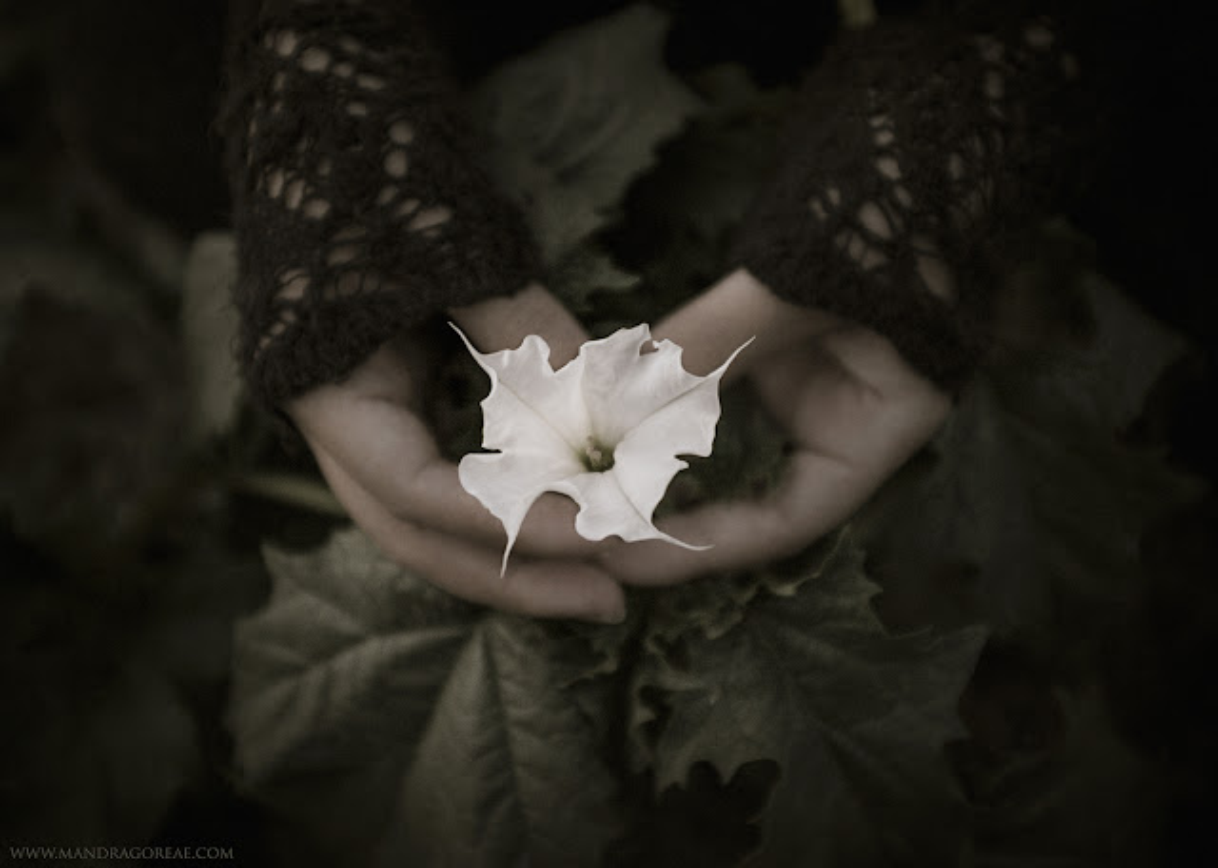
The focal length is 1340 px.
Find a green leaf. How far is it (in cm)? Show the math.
Location: (419, 718)
Edge pixels: (236, 634), (617, 821)
Size in pixels = sqrt((617 - 236)^2 + (821 - 634)^2) = 424 px
Actual size: about 14.5 cm
Depth = focal length * actual size / size in pixels = 1340 * 14.5 / 424 = 45.8 cm
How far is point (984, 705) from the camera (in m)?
0.598
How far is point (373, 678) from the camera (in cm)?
46.0
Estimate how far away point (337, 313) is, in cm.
37.9
